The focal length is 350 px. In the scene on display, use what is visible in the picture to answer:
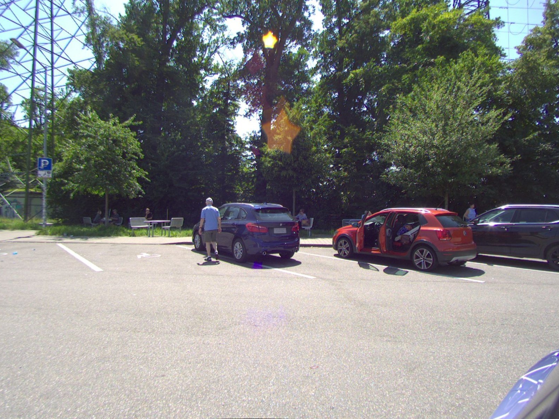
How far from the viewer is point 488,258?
10.5m

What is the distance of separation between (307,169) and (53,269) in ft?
42.6

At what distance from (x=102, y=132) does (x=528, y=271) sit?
58.6ft

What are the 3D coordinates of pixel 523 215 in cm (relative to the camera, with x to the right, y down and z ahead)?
(641, 14, 964)

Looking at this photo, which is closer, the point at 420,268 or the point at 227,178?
the point at 420,268

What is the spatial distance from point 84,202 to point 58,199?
275 centimetres

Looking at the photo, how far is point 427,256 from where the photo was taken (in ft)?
28.0

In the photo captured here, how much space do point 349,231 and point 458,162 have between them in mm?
9599

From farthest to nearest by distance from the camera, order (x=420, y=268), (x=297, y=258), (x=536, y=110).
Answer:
(x=536, y=110)
(x=297, y=258)
(x=420, y=268)

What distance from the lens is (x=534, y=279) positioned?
7.64 metres

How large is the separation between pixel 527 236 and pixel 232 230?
7644 millimetres

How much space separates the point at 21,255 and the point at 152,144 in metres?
19.4

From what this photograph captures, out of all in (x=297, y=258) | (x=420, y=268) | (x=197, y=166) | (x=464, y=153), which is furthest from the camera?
(x=197, y=166)

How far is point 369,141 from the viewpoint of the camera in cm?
2589

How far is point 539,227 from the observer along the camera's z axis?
367 inches

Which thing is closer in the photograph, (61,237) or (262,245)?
(262,245)

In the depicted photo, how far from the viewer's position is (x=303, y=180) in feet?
60.7

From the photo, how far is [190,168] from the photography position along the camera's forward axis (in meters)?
27.2

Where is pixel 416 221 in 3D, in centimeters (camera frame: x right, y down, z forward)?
(350, 29, 918)

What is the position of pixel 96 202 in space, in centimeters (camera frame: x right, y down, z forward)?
(-1610, -60, 2944)

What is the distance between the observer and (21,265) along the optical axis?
800cm

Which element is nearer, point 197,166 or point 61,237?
point 61,237

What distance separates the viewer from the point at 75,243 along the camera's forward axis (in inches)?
503
